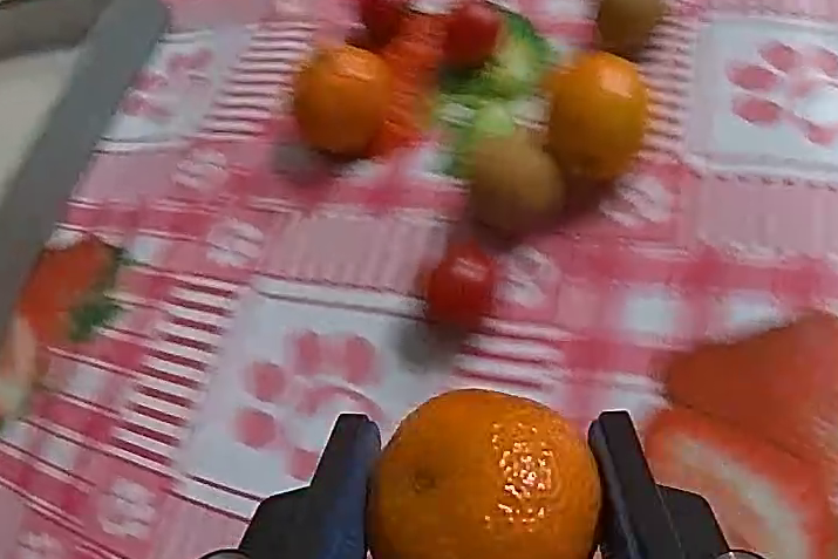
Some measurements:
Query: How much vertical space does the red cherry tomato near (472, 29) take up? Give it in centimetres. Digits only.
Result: 1.8
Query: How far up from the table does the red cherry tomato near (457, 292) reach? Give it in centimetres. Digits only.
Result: 1.8
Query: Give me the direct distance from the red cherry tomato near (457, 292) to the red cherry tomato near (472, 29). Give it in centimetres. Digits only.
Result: 10.0
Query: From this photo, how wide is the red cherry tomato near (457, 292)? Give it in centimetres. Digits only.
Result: 1.8
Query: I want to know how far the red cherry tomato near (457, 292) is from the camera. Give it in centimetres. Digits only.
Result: 17.9
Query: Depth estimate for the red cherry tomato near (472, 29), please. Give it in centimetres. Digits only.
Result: 23.4
